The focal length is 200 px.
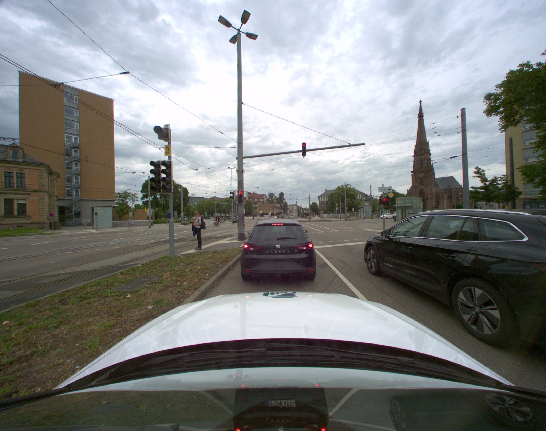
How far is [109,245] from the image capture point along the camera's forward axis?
510 inches

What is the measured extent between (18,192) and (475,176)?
202 ft

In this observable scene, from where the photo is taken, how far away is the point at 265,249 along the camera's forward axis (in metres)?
4.28

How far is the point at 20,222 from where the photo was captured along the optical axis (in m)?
31.9

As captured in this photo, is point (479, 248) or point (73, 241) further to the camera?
point (73, 241)

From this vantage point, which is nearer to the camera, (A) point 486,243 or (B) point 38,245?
(A) point 486,243

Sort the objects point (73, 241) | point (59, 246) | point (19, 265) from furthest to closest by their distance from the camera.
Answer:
point (73, 241) > point (59, 246) > point (19, 265)

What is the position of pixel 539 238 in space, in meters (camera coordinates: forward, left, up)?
(2.16, -2.78, -0.25)

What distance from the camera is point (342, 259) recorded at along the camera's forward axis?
23.4 ft

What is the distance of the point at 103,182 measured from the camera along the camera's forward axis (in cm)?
6025

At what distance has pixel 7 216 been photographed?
3124 centimetres

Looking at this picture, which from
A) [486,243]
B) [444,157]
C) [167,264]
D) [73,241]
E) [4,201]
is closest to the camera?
[486,243]

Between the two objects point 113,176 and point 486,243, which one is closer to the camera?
point 486,243

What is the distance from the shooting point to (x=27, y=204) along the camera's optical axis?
3242 cm

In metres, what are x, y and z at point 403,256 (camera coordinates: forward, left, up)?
(3.83, -2.38, -0.77)

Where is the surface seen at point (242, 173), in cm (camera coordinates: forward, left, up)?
(1313, 219, 256)

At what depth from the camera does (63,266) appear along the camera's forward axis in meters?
7.13

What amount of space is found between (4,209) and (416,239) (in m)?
51.4

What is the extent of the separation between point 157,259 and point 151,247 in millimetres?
5365

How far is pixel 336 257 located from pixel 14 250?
18225mm

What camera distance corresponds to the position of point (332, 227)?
84.4 ft

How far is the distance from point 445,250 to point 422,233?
0.65 meters

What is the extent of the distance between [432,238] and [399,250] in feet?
2.49
